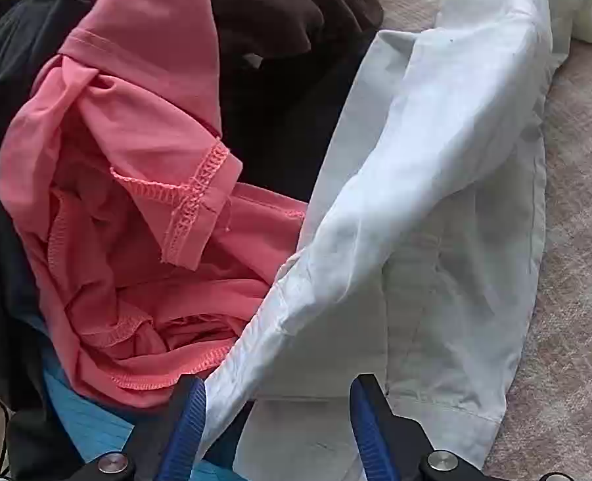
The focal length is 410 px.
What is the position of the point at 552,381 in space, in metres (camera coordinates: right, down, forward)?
(0.115, 0.059, 0.143)

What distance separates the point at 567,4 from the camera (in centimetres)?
21.0

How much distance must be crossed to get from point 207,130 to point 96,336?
0.102 metres

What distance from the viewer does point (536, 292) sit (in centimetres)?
16.7

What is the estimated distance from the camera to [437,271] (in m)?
0.164

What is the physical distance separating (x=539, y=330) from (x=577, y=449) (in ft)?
0.191

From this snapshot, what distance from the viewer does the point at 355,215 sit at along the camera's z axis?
118 mm

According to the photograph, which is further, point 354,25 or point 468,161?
point 354,25

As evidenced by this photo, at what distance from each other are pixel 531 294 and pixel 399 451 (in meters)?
0.130

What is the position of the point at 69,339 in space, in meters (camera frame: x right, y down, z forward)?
(-0.100, 0.042, 0.154)

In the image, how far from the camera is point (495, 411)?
14.2 cm

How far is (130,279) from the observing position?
170 mm

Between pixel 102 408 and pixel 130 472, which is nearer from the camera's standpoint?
pixel 130 472

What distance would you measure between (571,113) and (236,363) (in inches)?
9.82

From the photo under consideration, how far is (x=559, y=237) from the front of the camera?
0.573 ft

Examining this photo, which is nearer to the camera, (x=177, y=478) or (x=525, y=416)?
(x=177, y=478)

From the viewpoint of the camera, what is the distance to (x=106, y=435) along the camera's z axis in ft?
0.502
